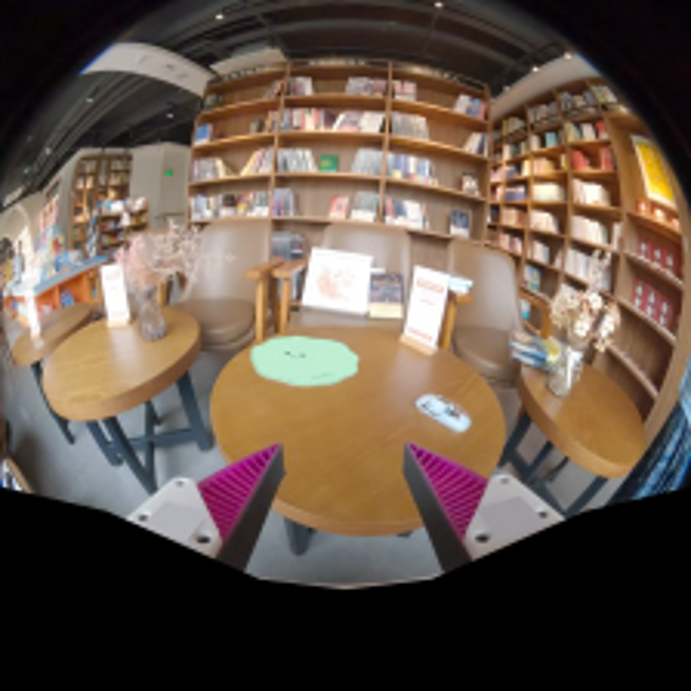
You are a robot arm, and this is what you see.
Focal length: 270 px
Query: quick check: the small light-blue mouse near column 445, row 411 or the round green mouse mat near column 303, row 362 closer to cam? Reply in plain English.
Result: Between the small light-blue mouse near column 445, row 411 and the round green mouse mat near column 303, row 362, the one that comes first in depth is the small light-blue mouse.
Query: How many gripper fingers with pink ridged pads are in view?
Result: Two fingers
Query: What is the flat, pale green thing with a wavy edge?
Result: It looks like a mat with a small face on it.
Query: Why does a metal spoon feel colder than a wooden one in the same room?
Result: Metal conducts heat away from your hand faster than wood does.
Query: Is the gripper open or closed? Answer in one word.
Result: Open
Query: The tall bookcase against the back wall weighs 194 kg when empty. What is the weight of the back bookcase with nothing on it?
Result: The back bookcase weighs 194 kg when empty.
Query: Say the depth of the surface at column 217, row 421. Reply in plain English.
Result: From the viewpoint of this photo, the surface at column 217, row 421 is 412 mm away.
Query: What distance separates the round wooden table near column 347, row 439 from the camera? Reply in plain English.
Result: Relative to the camera, the round wooden table near column 347, row 439 sits at a depth of 414 mm.
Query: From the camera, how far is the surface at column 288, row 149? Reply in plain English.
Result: The distance between the camera and the surface at column 288, row 149 comes out to 1698 mm.
